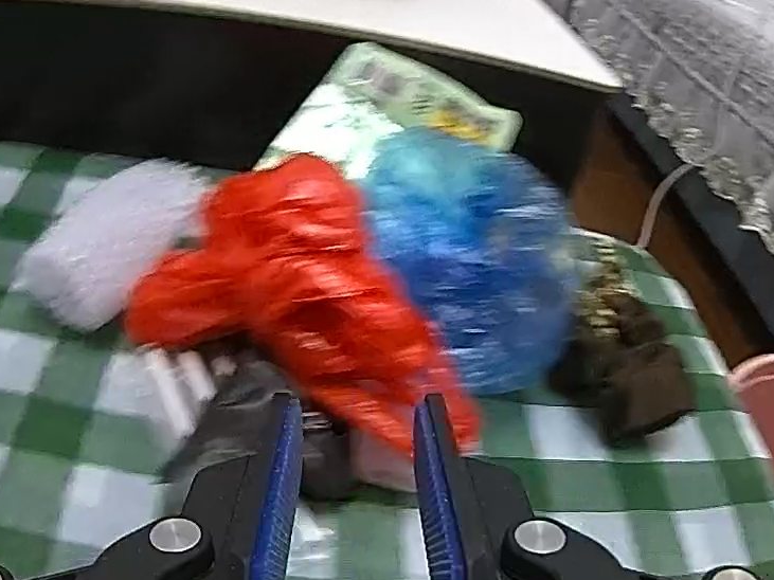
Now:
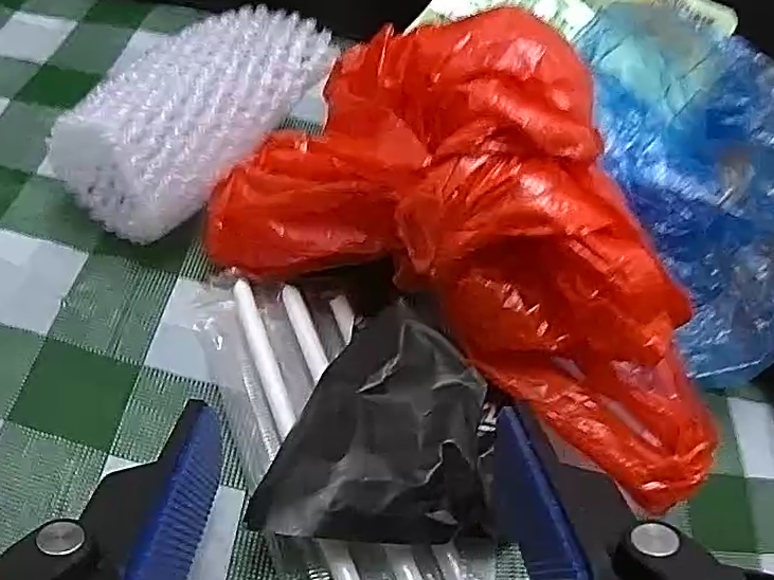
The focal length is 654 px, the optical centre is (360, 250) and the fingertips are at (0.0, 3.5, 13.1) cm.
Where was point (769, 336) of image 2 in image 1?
[534, 351]
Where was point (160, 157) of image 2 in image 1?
[96, 273]
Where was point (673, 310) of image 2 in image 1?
[427, 339]
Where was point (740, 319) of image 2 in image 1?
[512, 342]
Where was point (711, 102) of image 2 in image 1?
[469, 192]
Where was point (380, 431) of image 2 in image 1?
[231, 429]
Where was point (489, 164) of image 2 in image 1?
[286, 261]
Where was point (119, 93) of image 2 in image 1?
[64, 231]
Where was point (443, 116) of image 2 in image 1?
[262, 233]
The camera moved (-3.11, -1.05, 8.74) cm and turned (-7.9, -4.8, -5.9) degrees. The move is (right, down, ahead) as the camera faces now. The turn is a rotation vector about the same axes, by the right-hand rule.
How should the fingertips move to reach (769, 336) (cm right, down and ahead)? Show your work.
Match in image 1: (534, 351)
Lens distortion: too large to triangulate
Depth ≈ 16.4 cm
Right of the camera ≈ 12.0 cm
Down from the camera ≈ 2.5 cm
Offset = (right, down, depth) − fingertips = (12.0, 2.5, 16.4) − (0.0, 3.5, 13.1) = (12.0, -1.0, 3.3) cm
Between the fingers? no
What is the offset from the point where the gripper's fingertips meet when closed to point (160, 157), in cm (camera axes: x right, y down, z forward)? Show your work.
Match in image 1: (96, 273)
Lens distortion: too large to triangulate
Depth ≈ 16.1 cm
Right of the camera ≈ -5.1 cm
Down from the camera ≈ -2.4 cm
Offset = (right, down, depth) − fingertips = (-5.1, -2.4, 16.1) − (0.0, 3.5, 13.1) = (-5.1, -5.9, 3.0) cm
Between the fingers? no
